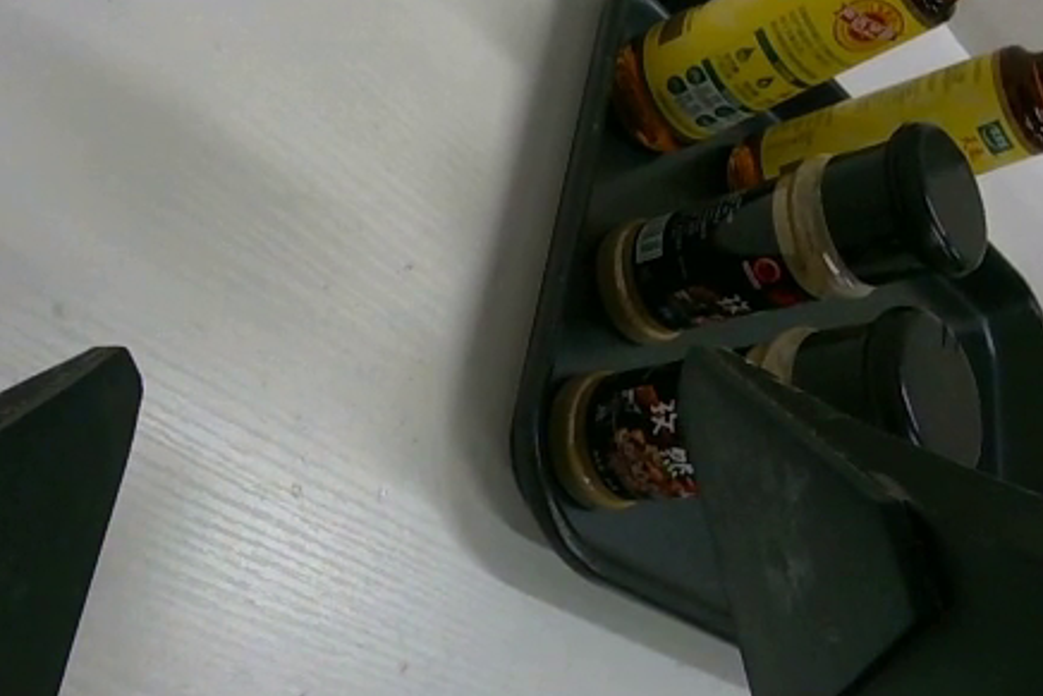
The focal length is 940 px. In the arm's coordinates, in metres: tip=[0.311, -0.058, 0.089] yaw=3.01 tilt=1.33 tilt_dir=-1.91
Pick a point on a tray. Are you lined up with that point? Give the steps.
Tray: pixel (584, 324)
Spot straight below the gripper: (189, 438)
Gap right in the picture ≈ 0.126 m
Gap up in the picture ≈ 0.050 m
Picture right, in the arm's axes = (cos(yaw), sin(yaw)) = (cos(3.01), sin(3.01)) = (-0.991, 0.131)
Picture up, in the arm's axes = (-sin(yaw), cos(yaw)) = (-0.131, -0.991)
Move = gap right × picture right + gap up × picture up = 0.126 × (-0.991, 0.131) + 0.050 × (-0.131, -0.991) = (-0.131, -0.033) m
New position = tip + move = (0.311, -0.058) + (-0.131, -0.033) = (0.180, -0.091) m
Distance to move = √((-0.131)² + (-0.033)²) = 0.135 m
Lined up (within 0.02 m)? 0.135 ≥ 0.02, so no
